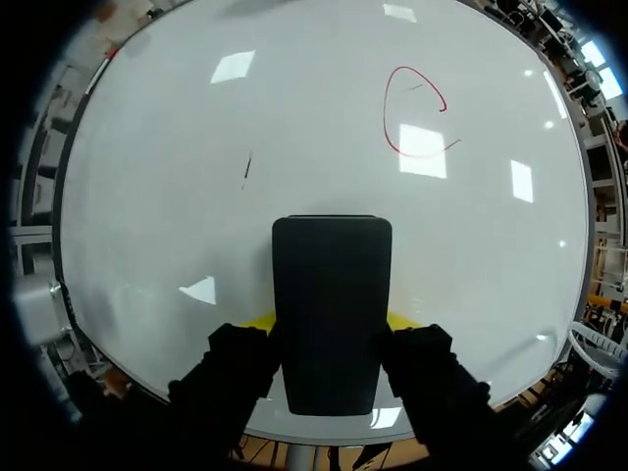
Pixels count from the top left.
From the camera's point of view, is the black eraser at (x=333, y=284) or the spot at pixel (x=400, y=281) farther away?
spot at pixel (x=400, y=281)
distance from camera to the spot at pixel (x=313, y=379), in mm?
82
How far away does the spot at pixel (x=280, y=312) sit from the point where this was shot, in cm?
8.0
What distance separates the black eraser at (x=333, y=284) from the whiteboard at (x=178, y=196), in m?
0.120
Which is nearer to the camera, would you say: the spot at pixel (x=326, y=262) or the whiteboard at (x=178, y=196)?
spot at pixel (x=326, y=262)
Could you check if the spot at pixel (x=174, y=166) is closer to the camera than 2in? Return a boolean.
false
